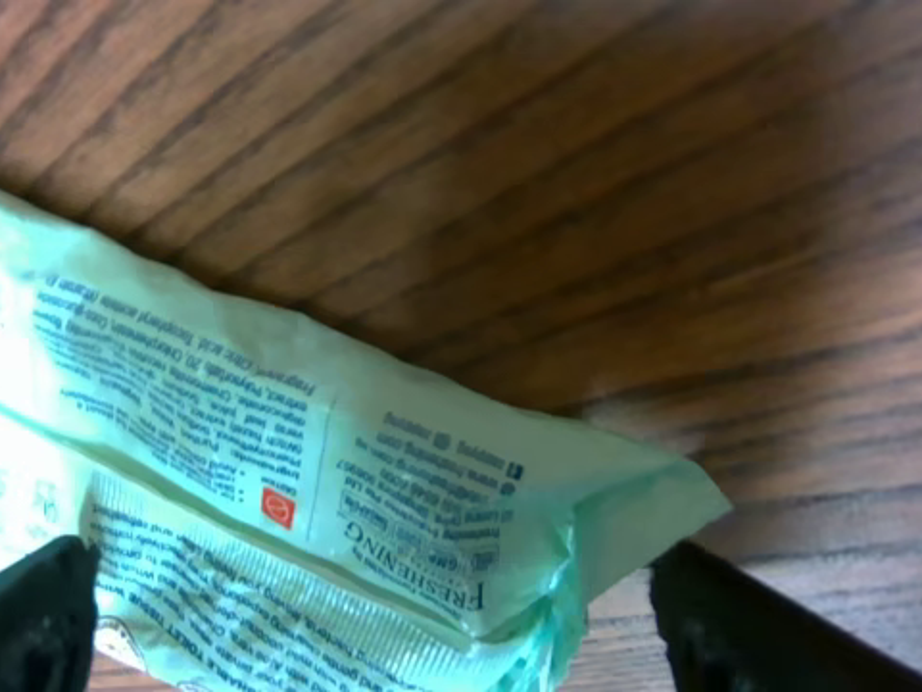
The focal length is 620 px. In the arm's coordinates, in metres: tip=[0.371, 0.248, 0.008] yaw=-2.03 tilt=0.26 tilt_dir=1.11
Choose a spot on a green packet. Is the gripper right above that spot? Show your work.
Green packet: pixel (365, 529)
Spot straight below the gripper: (390, 571)
Offset right in the picture ≈ 0.000 m
Offset up in the picture ≈ 0.017 m
Picture right, in the arm's axes = (cos(yaw), sin(yaw)) = (cos(-2.03), sin(-2.03)) = (-0.443, -0.896)
Picture up, in the arm's axes = (-sin(yaw), cos(yaw)) = (0.896, -0.443)
Move = offset right · picture right + offset up · picture up = 0.000 · (-0.443, -0.896) + 0.017 · (0.896, -0.443) = (0.015, -0.008) m
New position = tip + move = (0.371, 0.248) + (0.015, -0.008) = (0.386, 0.240) m
Distance to move = √(0.015² + (-0.008)²) = 0.017 m
Lined up (within 0.02 m)? 0.017 < 0.02, so yes
